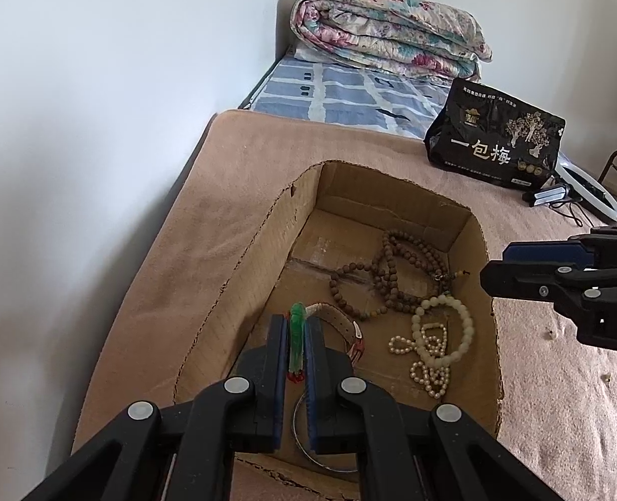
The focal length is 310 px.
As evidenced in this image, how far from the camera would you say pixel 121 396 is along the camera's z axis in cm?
17.2

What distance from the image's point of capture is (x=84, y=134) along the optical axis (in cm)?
17.1

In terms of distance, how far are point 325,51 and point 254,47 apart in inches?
15.35

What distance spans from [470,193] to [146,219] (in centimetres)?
43.3

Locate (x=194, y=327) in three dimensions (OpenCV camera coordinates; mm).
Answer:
(-88, 60, 222)

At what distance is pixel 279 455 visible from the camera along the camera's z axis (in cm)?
16.3

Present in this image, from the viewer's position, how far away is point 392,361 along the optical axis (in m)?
0.220

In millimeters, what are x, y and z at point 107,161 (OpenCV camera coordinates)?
(-165, -73, 208)

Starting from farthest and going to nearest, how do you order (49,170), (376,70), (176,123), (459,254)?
(376,70) → (176,123) → (459,254) → (49,170)

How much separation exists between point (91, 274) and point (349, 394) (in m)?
0.230

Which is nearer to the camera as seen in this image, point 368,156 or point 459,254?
point 459,254

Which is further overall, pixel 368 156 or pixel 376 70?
pixel 376 70

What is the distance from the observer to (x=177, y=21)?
0.830ft

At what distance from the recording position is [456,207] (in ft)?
0.905

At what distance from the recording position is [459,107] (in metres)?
0.383

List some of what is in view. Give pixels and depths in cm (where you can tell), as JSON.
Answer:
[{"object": "pale jade bead bracelet", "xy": [445, 329]}, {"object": "cardboard box", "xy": [287, 211], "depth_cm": 26.2}, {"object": "green jade pendant", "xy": [296, 337]}, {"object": "thin metal bangle", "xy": [305, 437]}, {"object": "folded floral quilt", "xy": [388, 33], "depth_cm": 84.7}, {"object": "black snack bag", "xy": [495, 144], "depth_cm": 40.2}]

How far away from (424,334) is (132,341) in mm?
233

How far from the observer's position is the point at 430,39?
0.838m
